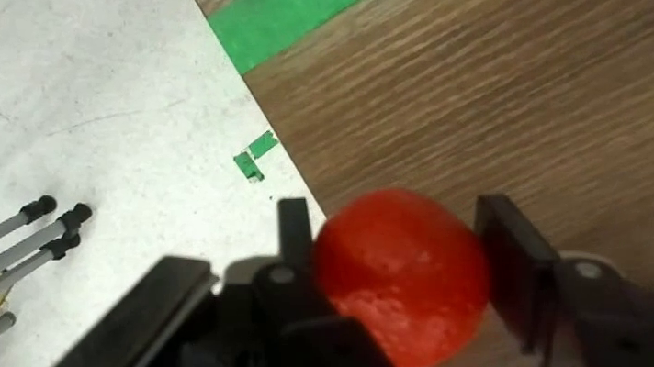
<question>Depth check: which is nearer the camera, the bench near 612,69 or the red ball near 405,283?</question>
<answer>red ball</answer>
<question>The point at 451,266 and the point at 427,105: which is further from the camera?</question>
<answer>point at 427,105</answer>
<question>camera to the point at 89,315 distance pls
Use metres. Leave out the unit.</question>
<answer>0.991</answer>
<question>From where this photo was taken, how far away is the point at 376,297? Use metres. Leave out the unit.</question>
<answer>0.151</answer>
